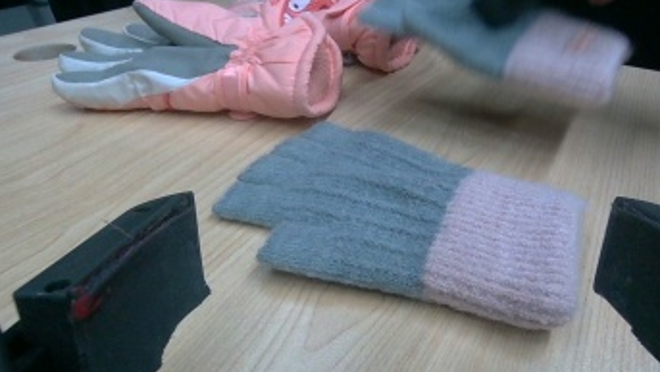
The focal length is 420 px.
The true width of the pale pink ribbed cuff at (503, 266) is 4.9 centimetres.
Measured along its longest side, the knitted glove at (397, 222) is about 15.1 centimetres.
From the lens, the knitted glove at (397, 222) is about 17.4 centimetres away.
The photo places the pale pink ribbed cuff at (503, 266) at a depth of 14.7 centimetres.
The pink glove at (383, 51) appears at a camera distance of 32.0 centimetres.
